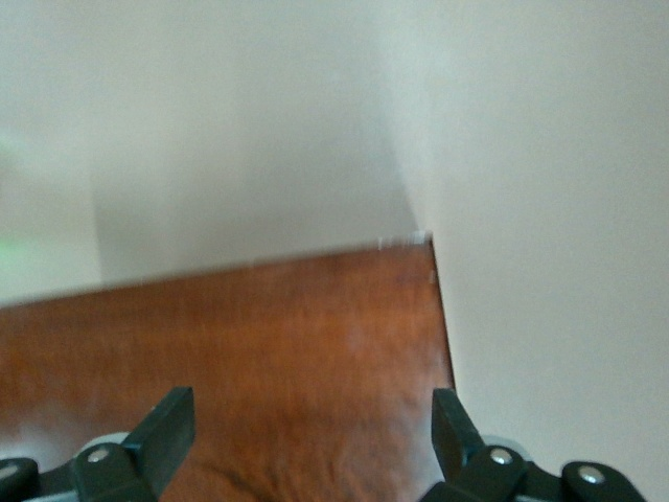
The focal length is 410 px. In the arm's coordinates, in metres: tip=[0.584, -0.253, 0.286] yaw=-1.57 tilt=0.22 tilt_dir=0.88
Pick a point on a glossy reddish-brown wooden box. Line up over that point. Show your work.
Glossy reddish-brown wooden box: at (262, 345)
Spot straight below the gripper: (344, 364)
Gap right in the picture: about -0.052 m
Gap up in the picture: about 0.011 m
Picture right, in the arm's axes = (cos(yaw), sin(yaw)) = (cos(-1.57), sin(-1.57)) = (0.001, -1.000)
Picture up, in the arm's axes = (-sin(yaw), cos(yaw)) = (1.000, 0.001)
Move = gap right * picture right + gap up * picture up = -0.052 * (0.001, -1.000) + 0.011 * (1.000, 0.001) = (0.011, 0.052) m
Goal = tip + move = (0.584, -0.253) + (0.011, 0.052) = (0.595, -0.201) m
Distance to move = sqrt(0.011^2 + 0.052^2) = 0.053 m
Lined up before moving (within 0.02 m)? 0.053 >= 0.02, so no
